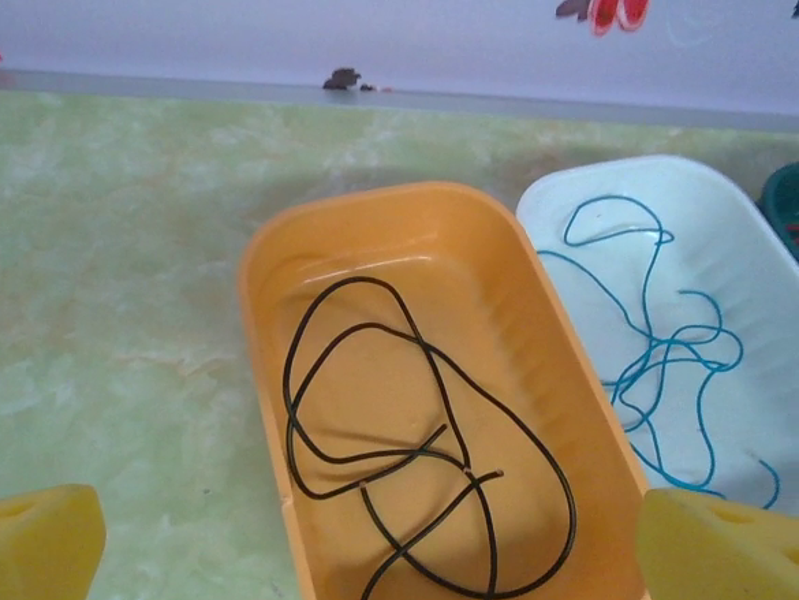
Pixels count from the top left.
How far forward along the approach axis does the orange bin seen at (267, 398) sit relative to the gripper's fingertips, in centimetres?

Roughly 13.1 cm.

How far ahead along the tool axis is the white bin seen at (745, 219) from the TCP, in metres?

Roughly 0.261 m.

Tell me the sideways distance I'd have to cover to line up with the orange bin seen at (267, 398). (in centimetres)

Left by 4.8 cm.

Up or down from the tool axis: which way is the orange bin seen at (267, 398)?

Down.

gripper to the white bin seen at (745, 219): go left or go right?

Right.

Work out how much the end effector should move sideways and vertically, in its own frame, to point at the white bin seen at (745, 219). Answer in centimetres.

Right by 23.8 cm, then down by 4.0 cm.

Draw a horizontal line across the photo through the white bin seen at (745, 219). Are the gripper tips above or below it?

Below.

